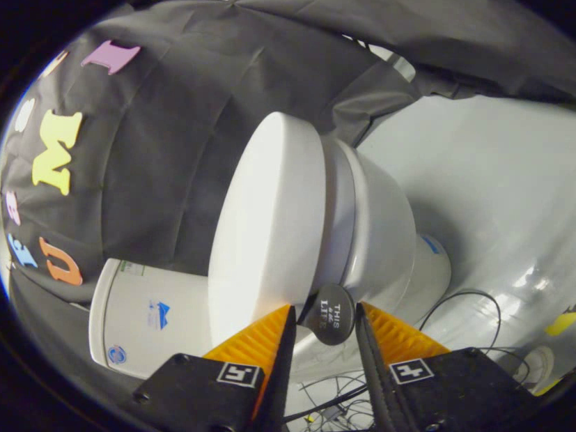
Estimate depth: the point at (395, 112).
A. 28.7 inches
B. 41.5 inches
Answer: A.
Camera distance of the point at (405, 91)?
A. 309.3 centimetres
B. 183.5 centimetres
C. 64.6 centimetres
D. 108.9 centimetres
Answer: C.
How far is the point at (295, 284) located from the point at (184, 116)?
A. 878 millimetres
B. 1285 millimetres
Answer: A.
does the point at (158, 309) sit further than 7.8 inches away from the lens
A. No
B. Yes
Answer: B.
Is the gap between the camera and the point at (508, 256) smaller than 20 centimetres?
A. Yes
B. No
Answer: B.
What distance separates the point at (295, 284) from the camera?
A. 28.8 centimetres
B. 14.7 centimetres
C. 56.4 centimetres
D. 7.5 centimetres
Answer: B.
